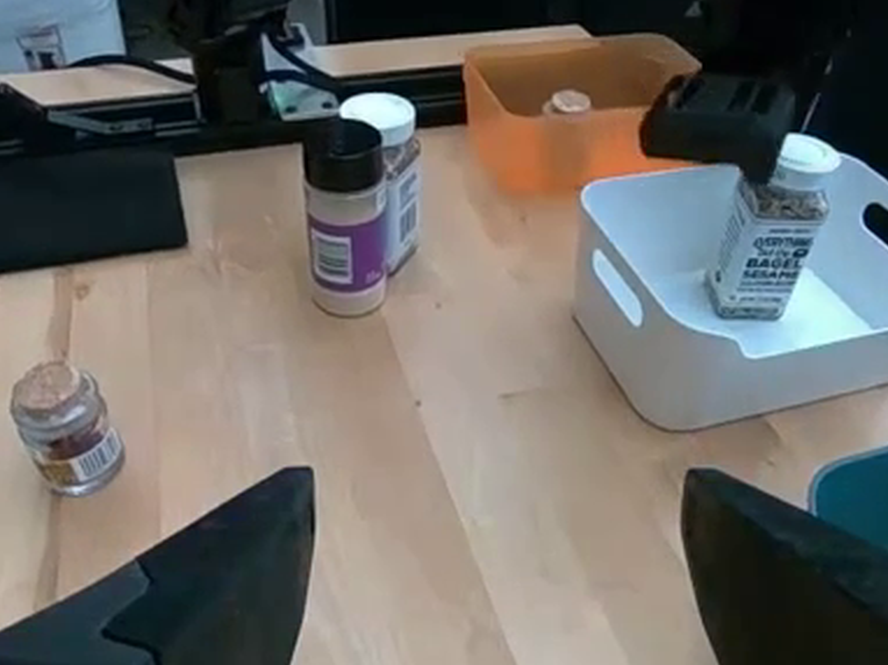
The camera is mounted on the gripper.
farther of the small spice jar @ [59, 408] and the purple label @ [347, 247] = purple label
